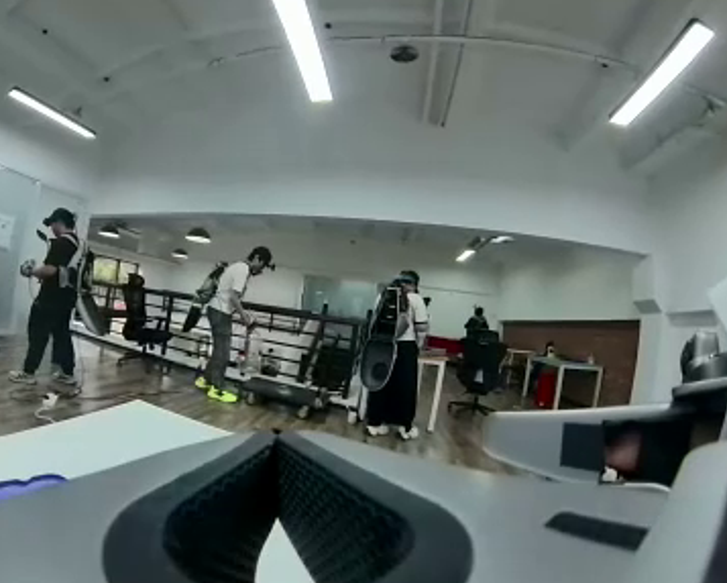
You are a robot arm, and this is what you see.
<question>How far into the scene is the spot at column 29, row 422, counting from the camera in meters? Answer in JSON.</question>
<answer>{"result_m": 1.08}</answer>
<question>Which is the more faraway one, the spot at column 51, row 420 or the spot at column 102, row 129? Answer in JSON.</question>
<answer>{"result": "spot at column 102, row 129"}</answer>
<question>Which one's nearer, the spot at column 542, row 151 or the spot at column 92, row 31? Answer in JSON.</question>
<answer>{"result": "spot at column 92, row 31"}</answer>
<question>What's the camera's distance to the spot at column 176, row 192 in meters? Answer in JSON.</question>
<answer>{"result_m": 3.46}</answer>
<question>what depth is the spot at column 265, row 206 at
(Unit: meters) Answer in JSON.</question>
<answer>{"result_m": 3.37}</answer>
